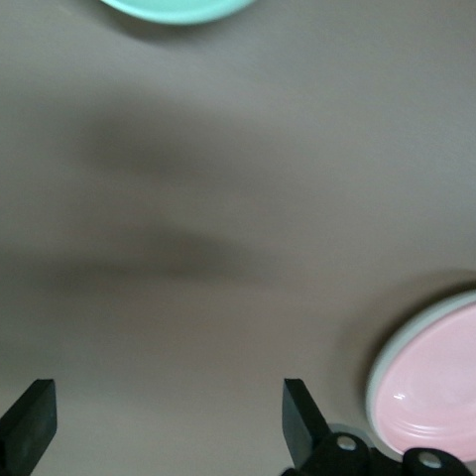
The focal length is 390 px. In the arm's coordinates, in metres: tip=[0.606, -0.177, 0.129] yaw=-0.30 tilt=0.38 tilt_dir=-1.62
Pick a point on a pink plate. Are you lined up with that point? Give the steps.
Pink plate: at (439, 379)
Going straight down, the gripper lands at: (161, 244)
Error right in the picture ≈ 0.250 m
Error up in the picture ≈ -0.146 m
Picture right, in the arm's axes = (cos(yaw), sin(yaw)) = (cos(-0.30), sin(-0.30)) = (0.955, -0.296)
Picture up, in the arm's axes = (-sin(yaw), cos(yaw)) = (0.296, 0.955)
Move = error right × picture right + error up × picture up = 0.250 × (0.955, -0.296) + (-0.146) × (0.296, 0.955) = (0.196, -0.213) m
New position = tip + move = (0.606, -0.177) + (0.196, -0.213) = (0.802, -0.390) m
Length of the move = √(0.196² + (-0.213)²) = 0.289 m
Lined up (within 0.02 m)? 0.289 ≥ 0.02, so no
